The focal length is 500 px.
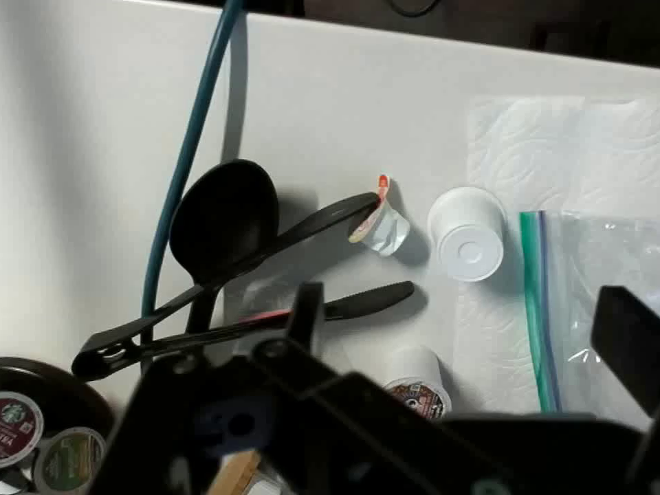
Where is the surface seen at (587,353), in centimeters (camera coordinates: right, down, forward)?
(17.8, 7.3, 33.7)

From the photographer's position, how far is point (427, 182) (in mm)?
309

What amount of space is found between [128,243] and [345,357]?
17.4 centimetres

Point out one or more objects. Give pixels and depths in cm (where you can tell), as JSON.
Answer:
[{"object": "blue-green cable", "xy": [190, 150]}, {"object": "white pod", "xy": [469, 241], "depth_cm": 27.5}]

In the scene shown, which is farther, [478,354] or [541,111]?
[478,354]

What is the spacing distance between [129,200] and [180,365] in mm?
270

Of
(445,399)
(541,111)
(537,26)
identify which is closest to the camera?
(541,111)

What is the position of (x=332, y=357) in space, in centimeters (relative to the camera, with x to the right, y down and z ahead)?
(0.2, 8.2, 37.5)

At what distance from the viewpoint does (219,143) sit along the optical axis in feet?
1.06

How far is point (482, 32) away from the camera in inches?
40.86

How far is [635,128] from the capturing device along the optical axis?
0.27 m

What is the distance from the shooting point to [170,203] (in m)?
0.32

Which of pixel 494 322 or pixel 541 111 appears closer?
pixel 541 111

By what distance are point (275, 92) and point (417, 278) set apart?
0.15 meters

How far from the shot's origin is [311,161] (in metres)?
0.32

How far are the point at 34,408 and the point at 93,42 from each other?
24.8 cm

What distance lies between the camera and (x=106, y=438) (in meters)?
0.41

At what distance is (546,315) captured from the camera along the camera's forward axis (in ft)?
1.06
